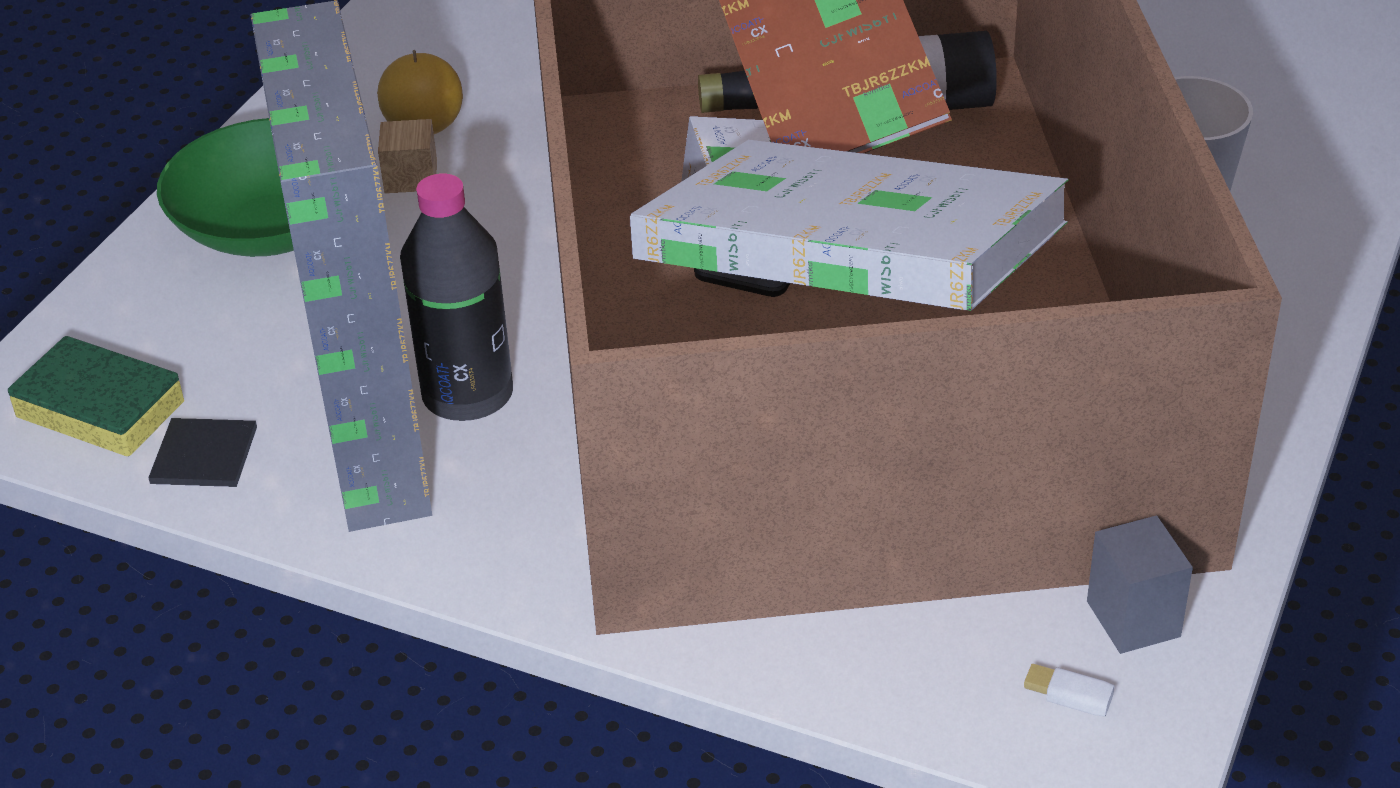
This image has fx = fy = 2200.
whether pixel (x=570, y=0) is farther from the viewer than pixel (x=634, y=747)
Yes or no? no
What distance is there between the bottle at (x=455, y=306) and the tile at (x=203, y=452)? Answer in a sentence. It's about 0.7 ft.
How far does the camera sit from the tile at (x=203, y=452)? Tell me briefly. 4.9 ft.
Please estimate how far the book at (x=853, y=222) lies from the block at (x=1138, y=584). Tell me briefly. Just about 0.9 ft.
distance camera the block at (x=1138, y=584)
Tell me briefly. 4.2 ft or so.
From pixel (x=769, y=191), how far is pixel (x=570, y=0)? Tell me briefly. About 1.4 ft apart.
